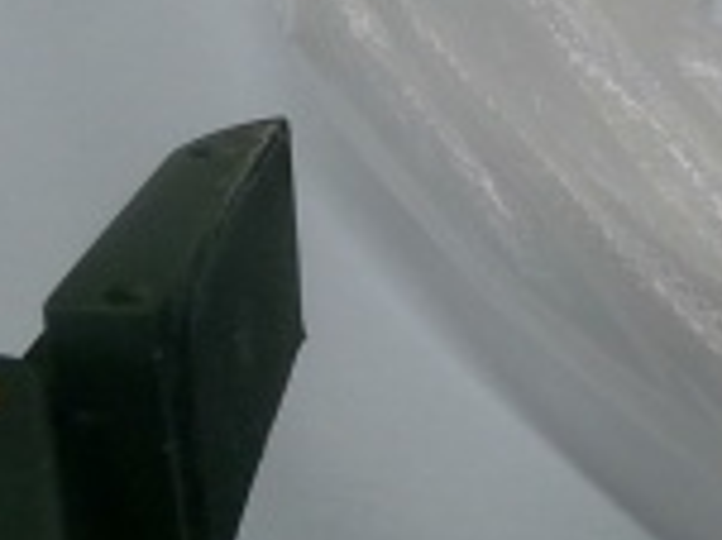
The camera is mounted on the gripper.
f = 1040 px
Question: Measure the spot at pixel (102, 284) to the spot at pixel (332, 236), straight line.
a: 116 millimeters
b: 180 millimeters
c: 75 millimeters
Answer: a: 116 millimeters

Question: Depth estimate for the spot at pixel (160, 375), please.
a: 73 millimeters
b: 104 millimeters
Answer: a: 73 millimeters

Question: need distance the spot at pixel (69, 317) to the spot at pixel (413, 413)
a: 177 millimeters
b: 105 millimeters
Answer: b: 105 millimeters

Question: For this image, determine the depth of the spot at pixel (332, 236).
a: 98 millimeters
b: 191 millimeters
c: 26 millimeters
d: 50 millimeters
Answer: b: 191 millimeters

Question: Let me know the depth of the spot at pixel (150, 2).
a: 487 millimeters
b: 1024 millimeters
c: 232 millimeters
Answer: c: 232 millimeters

Question: How far does the spot at pixel (102, 284) lie from the point of view of this shot?
a: 77 millimeters
b: 38 millimeters
Answer: a: 77 millimeters

Question: Distance of the spot at pixel (413, 413) from the lens?
a: 267 millimeters
b: 172 millimeters
Answer: b: 172 millimeters

Question: Can you tell me which is farther away, the spot at pixel (667, 508) or the spot at pixel (69, 317)?
a: the spot at pixel (667, 508)
b: the spot at pixel (69, 317)
Answer: a: the spot at pixel (667, 508)

